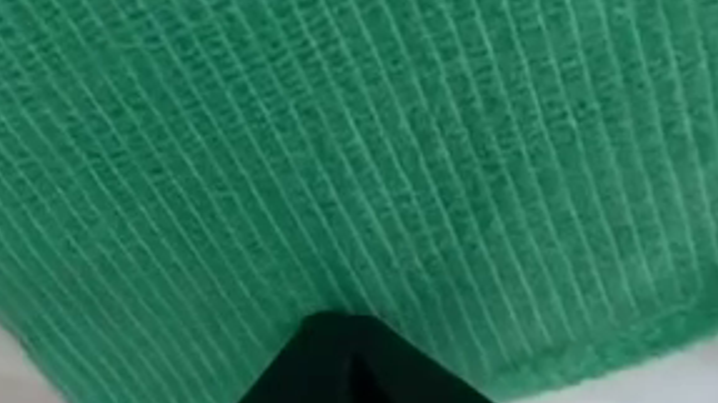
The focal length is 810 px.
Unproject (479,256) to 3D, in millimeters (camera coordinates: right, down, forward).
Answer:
(14, 7, 102)

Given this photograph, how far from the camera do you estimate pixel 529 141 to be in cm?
9.3

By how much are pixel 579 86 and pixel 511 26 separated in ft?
0.034

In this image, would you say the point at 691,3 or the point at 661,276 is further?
the point at 661,276

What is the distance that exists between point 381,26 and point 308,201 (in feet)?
0.076

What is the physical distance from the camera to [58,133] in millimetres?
90

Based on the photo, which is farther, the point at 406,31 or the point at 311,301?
the point at 311,301

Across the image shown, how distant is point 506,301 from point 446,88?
1.24 inches

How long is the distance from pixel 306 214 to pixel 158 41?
0.090 feet

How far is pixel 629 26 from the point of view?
0.085m

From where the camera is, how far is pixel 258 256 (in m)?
0.101

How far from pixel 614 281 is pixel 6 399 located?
0.292ft

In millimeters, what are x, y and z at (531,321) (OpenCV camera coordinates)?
(22, 16, 108)

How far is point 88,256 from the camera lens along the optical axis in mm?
100

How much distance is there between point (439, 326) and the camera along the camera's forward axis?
109 millimetres

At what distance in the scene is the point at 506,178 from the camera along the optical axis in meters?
0.096

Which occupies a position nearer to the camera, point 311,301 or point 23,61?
point 23,61

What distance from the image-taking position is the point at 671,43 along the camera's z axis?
8.6 centimetres

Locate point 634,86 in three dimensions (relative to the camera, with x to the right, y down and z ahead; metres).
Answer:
(0.029, -0.012, 0.089)

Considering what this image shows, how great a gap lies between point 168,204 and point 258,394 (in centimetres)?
2.9

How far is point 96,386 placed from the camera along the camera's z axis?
11.4 cm
